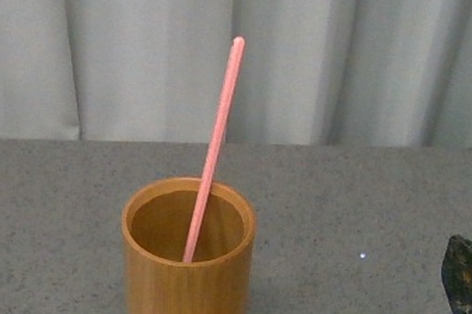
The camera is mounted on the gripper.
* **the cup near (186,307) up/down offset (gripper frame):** Down: 185 mm
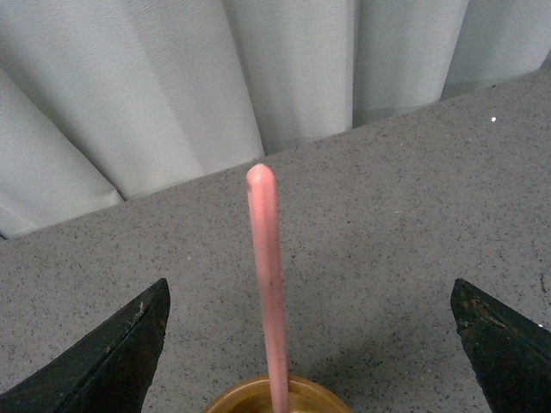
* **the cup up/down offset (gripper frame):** Down: 73 mm
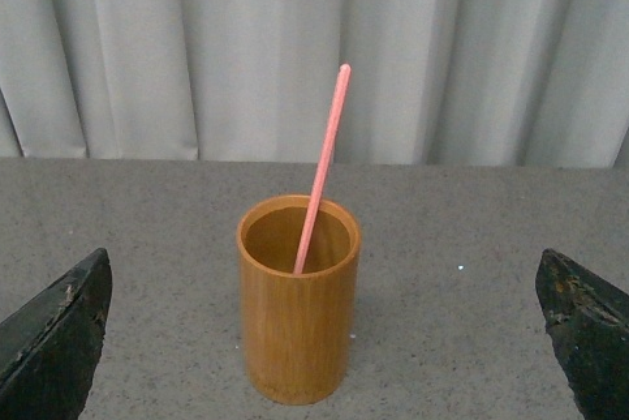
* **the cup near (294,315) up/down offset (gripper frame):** Down: 185 mm
